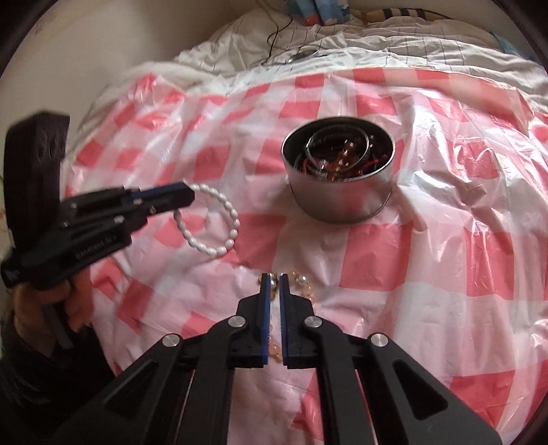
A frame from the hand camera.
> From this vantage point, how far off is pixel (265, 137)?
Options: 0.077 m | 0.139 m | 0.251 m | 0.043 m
0.251 m
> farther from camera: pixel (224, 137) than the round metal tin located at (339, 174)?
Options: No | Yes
Yes
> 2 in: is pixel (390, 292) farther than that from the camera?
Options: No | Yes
Yes
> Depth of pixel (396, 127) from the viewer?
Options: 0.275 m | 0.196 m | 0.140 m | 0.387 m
0.196 m
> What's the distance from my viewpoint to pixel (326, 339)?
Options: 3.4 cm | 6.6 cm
6.6 cm
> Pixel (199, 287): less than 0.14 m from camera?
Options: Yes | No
No
